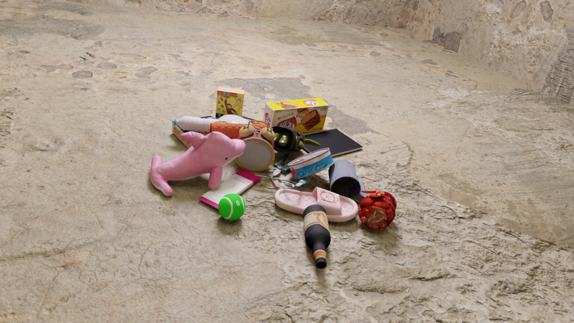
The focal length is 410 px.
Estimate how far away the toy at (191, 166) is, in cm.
108.4
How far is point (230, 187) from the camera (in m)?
1.098
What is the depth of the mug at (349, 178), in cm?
117.4
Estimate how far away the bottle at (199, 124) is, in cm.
126.4
